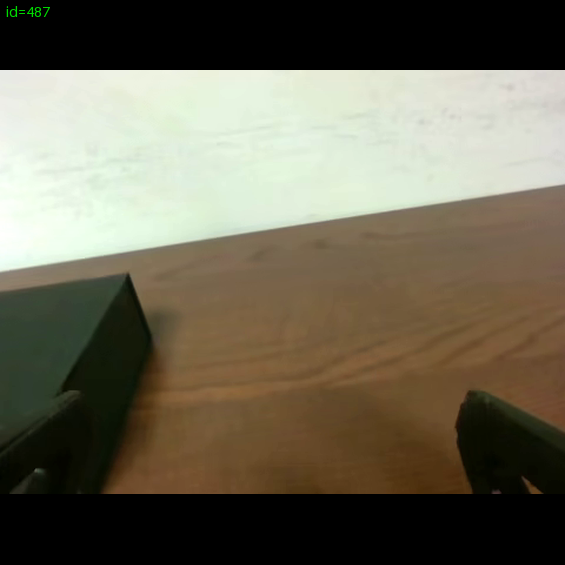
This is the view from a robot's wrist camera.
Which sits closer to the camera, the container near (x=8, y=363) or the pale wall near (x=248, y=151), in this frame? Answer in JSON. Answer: {"value": "container"}
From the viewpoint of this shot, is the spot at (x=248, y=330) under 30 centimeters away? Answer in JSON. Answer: {"value": false}
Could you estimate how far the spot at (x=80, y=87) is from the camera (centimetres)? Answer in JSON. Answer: {"value_cm": 50.3}
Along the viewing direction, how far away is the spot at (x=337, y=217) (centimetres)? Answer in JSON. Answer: {"value_cm": 63.7}
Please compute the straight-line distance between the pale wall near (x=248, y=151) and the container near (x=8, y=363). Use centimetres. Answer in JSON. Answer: {"value_cm": 42.0}
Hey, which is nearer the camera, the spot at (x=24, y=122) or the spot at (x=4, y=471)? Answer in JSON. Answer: {"value": "spot at (x=4, y=471)"}
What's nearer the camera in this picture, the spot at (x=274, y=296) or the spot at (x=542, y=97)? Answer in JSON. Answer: {"value": "spot at (x=274, y=296)"}
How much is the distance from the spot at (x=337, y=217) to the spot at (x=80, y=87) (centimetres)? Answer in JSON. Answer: {"value_cm": 41.9}
